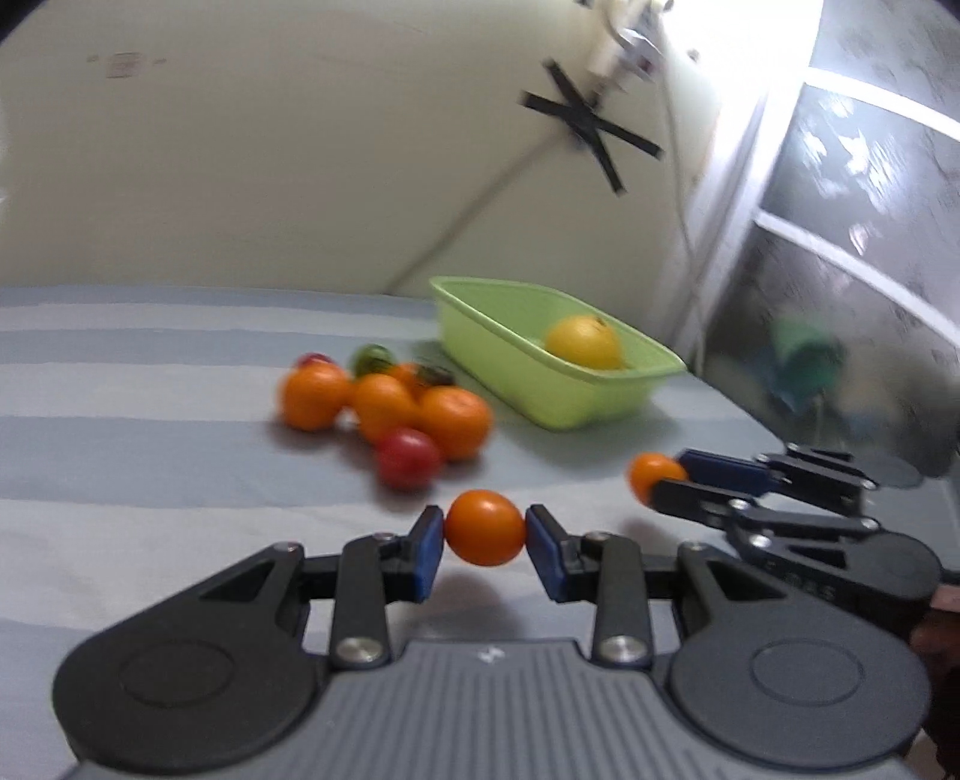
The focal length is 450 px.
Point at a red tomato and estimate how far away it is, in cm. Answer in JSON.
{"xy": [408, 456], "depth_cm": 19.7}
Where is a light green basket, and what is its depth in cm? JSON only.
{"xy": [495, 326], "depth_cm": 28.0}
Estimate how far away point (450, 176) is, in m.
0.429
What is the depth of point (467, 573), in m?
0.177
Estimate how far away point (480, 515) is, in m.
0.139
